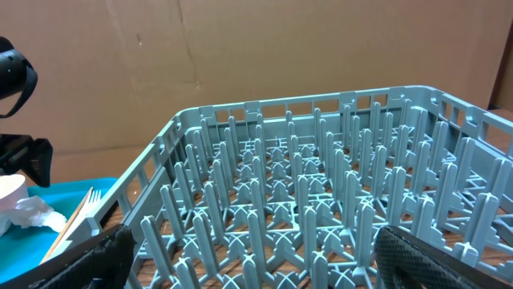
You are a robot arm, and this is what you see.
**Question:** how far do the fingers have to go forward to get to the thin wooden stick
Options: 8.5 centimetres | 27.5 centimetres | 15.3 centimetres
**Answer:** 27.5 centimetres

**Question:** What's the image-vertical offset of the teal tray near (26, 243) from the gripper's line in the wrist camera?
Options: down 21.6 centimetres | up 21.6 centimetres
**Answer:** down 21.6 centimetres

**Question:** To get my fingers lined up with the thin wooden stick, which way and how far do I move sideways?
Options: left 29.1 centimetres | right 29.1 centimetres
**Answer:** left 29.1 centimetres

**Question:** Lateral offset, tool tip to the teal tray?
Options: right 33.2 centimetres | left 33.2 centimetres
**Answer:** left 33.2 centimetres

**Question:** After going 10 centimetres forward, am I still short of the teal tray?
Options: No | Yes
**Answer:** Yes

